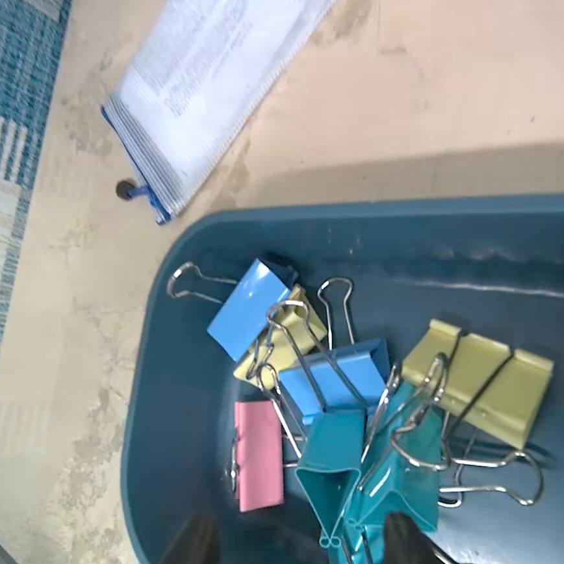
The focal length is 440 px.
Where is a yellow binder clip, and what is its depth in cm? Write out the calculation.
Location: (498, 379)
Edges: (460, 415), (489, 339)
Apparent size = √((489 - 460)² + (415 - 339)²) = 81 px
Actual size ≈ 3.3 cm
Distance = focal length × actual size / apparent size = 440 × 3.3 / 81 = 17.9 cm
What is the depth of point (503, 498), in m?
0.180
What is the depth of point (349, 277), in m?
0.236
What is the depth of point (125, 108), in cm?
38.1
